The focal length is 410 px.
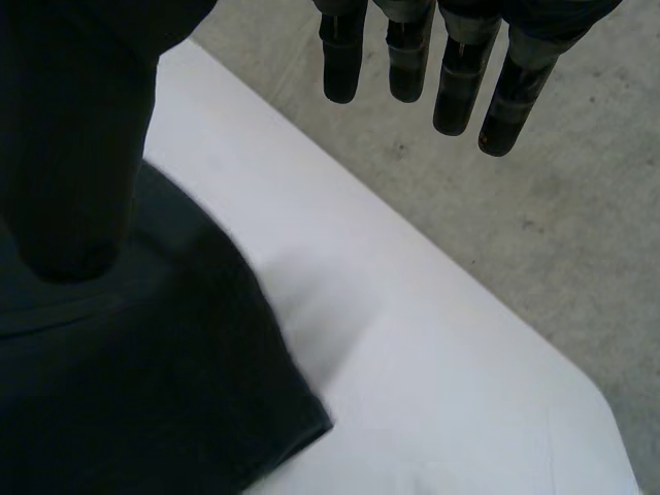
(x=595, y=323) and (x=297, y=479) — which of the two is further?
(x=595, y=323)

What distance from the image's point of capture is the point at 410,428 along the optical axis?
0.28 meters

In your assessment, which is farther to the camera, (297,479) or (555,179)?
(555,179)

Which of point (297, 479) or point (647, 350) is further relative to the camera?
point (647, 350)

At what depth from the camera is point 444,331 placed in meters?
0.42

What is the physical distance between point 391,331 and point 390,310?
0.03 metres

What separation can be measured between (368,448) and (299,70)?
0.53m

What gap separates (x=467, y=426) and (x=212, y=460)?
217 millimetres

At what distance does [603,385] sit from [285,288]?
511 mm

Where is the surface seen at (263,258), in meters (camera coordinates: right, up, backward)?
(-0.053, -0.012, -0.341)

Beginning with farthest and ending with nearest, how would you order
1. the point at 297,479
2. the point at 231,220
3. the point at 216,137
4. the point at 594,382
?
1. the point at 594,382
2. the point at 216,137
3. the point at 231,220
4. the point at 297,479

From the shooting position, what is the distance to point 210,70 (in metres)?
0.61

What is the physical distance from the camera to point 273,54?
615 mm

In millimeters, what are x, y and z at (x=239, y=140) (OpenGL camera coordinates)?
(-105, 125, -491)

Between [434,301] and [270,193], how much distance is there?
219 mm

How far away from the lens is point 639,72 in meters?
0.45

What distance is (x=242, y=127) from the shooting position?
52.6cm

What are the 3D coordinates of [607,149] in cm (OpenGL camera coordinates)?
(33.9, 11.5, -48.5)

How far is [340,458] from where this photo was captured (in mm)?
234

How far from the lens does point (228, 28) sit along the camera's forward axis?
63.3 cm

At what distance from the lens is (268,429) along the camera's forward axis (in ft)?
0.69

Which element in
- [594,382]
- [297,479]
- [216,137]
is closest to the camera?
[297,479]

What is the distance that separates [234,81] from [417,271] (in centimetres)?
40.5
